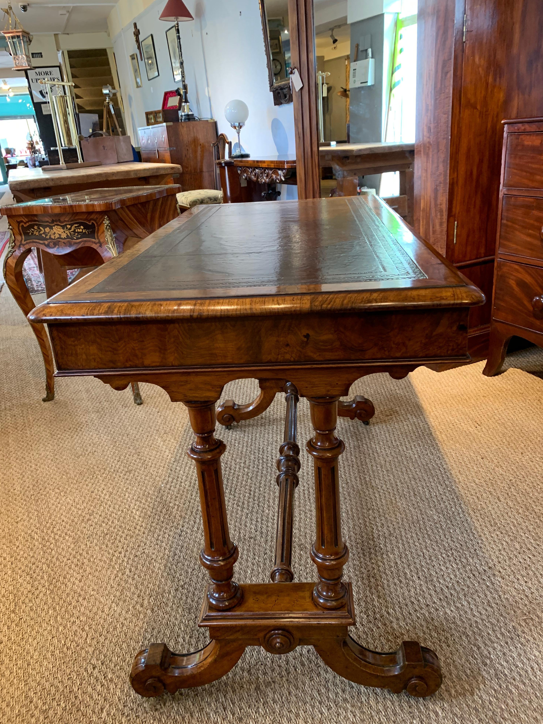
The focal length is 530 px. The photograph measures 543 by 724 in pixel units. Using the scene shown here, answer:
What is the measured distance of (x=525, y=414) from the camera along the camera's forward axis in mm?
1848

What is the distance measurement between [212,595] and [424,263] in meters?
0.69

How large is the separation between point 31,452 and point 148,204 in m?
1.04

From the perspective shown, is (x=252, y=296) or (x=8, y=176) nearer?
(x=252, y=296)

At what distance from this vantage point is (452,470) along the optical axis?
62.1 inches

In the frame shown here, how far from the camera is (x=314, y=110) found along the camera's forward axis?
2754 mm

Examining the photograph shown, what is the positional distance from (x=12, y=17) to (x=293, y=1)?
7.77 m

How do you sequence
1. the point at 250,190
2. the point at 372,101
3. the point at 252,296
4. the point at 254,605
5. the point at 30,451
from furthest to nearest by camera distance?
1. the point at 250,190
2. the point at 372,101
3. the point at 30,451
4. the point at 254,605
5. the point at 252,296

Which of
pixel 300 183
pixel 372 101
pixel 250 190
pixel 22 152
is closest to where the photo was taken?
pixel 372 101

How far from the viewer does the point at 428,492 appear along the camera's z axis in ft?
4.90

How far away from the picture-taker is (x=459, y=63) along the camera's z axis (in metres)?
1.94

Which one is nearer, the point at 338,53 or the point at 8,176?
the point at 338,53

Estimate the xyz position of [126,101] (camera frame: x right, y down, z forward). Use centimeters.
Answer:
(-278, -501, 1014)

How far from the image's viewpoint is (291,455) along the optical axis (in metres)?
1.38

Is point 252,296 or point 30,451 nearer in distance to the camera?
point 252,296

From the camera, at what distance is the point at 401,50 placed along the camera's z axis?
2.14 metres

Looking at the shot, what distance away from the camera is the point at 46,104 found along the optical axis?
10733 mm

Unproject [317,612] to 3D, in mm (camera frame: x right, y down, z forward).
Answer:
(81, 440, 921)

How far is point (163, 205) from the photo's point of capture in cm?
226

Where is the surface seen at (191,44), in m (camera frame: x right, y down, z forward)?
(-0.87, -3.47, 5.76)

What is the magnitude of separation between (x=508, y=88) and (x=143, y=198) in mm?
1473

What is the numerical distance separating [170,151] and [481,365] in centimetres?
415

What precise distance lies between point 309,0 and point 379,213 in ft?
6.32
